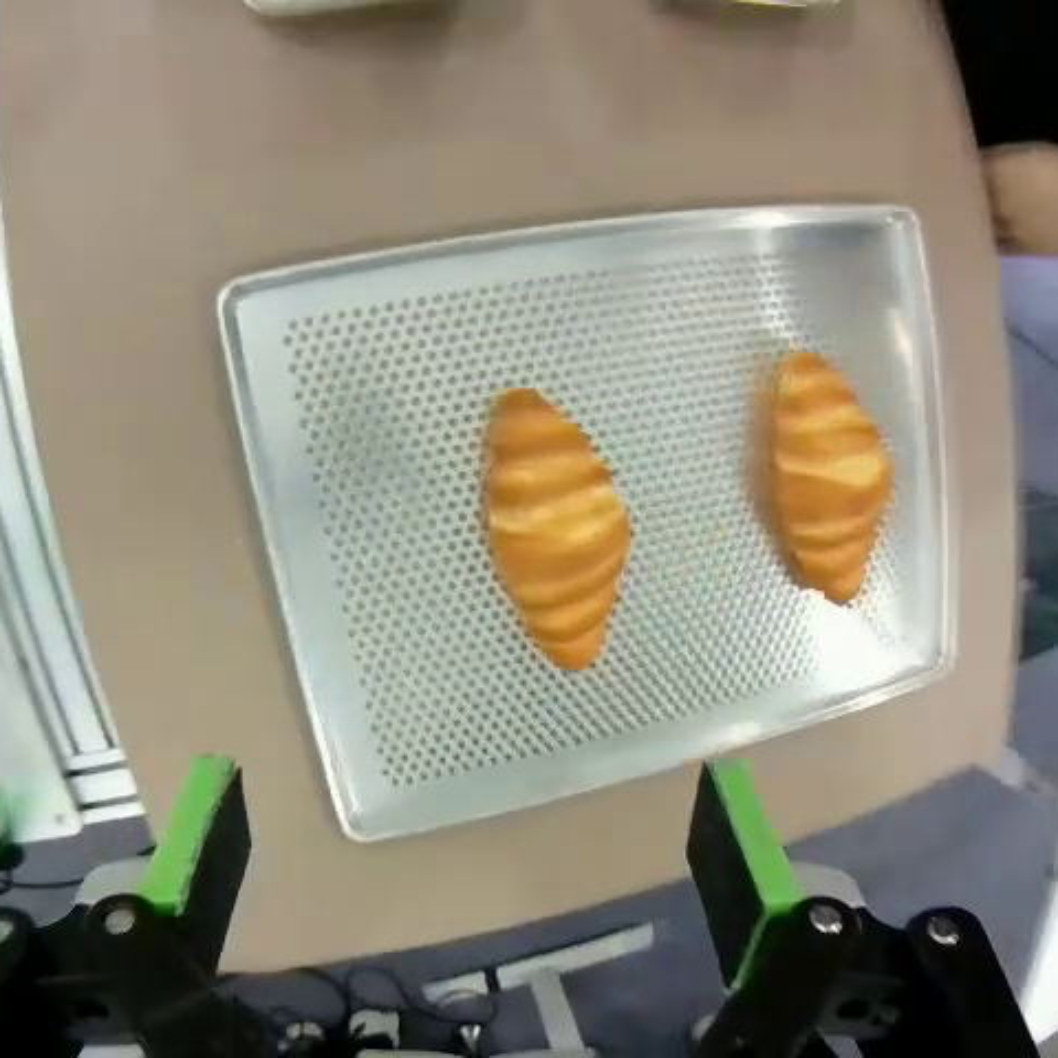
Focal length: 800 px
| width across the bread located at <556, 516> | 6.8 cm |
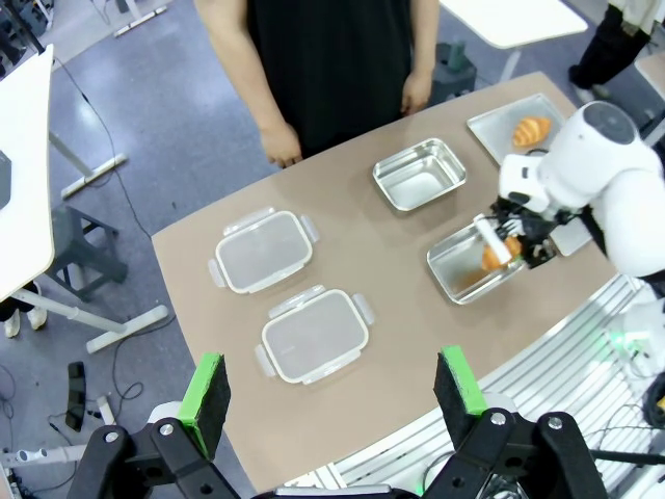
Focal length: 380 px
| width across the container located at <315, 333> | 16.6 cm |
